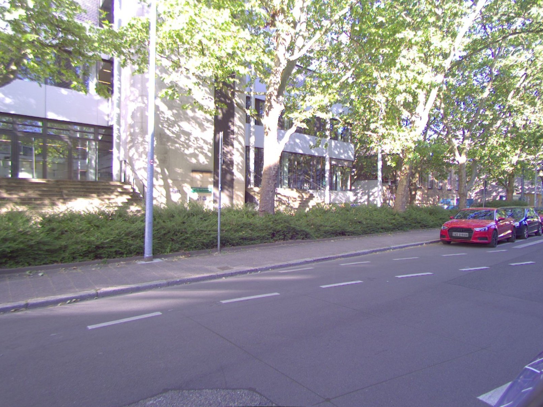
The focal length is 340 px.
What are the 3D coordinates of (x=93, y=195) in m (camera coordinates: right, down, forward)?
(-7.51, -0.33, 14.07)

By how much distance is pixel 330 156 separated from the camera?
107 ft

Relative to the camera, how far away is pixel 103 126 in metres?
19.4

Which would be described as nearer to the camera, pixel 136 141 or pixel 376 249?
pixel 376 249

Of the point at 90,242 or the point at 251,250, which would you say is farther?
the point at 251,250

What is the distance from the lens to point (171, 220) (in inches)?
390

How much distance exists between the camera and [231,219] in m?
10.6

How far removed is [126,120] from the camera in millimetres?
16696

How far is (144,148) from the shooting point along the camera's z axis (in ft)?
53.7

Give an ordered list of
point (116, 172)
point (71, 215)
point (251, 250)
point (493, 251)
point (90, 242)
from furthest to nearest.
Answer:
point (116, 172) → point (493, 251) → point (251, 250) → point (71, 215) → point (90, 242)

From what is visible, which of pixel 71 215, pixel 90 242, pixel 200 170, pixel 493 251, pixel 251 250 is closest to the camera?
pixel 90 242

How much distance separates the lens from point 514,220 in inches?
544

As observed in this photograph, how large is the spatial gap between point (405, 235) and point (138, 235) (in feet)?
35.6

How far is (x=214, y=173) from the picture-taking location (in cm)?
1854

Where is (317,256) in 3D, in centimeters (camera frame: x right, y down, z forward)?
(125, 139, 927)

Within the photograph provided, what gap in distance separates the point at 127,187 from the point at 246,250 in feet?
29.7

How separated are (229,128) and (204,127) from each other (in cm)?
159

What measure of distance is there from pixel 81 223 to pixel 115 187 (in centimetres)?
790

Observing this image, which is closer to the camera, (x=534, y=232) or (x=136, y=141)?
(x=136, y=141)

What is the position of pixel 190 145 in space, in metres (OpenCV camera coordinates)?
(-4.27, -2.92, 17.52)

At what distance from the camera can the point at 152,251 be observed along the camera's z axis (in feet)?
26.7

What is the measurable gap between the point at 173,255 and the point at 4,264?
11.2 feet

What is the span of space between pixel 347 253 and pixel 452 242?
6.03 meters
